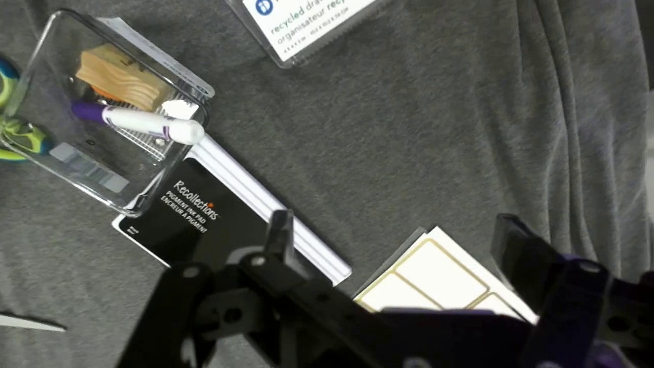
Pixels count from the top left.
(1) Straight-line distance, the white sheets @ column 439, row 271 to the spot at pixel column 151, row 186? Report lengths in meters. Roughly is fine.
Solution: roughly 0.30 m
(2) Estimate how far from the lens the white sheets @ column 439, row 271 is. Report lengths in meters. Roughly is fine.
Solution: roughly 0.40 m
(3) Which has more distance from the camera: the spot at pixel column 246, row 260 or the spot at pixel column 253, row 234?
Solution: the spot at pixel column 253, row 234
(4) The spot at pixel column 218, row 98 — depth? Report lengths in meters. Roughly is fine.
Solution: roughly 0.32 m
